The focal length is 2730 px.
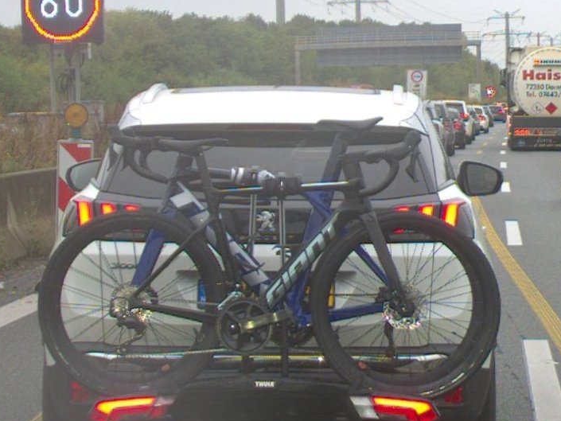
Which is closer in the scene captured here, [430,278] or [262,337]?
[262,337]

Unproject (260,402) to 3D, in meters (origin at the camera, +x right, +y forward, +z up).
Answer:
(-0.07, 9.56, -0.66)

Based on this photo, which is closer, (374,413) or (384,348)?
(374,413)

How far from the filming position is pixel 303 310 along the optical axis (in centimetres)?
974

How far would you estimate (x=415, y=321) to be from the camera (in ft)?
31.5

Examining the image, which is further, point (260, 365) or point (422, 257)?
point (422, 257)

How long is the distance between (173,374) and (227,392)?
48 cm

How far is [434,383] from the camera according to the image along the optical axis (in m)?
10.1

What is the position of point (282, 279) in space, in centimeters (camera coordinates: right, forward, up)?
(1, 1023, -26)

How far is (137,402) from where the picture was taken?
965 centimetres

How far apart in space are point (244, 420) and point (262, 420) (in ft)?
0.21

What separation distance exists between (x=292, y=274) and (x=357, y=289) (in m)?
0.25

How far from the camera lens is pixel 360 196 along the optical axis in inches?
382

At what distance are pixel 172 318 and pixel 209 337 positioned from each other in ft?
1.66

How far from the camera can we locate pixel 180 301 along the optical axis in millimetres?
10252

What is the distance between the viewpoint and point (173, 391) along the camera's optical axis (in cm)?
965

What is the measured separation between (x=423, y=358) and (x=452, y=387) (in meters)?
0.48

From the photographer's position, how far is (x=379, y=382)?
9.83m

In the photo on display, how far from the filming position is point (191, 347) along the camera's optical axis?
10251 millimetres

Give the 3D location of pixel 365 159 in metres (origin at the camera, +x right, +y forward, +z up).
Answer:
(0.37, 11.75, 0.22)

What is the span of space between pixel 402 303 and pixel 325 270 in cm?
76
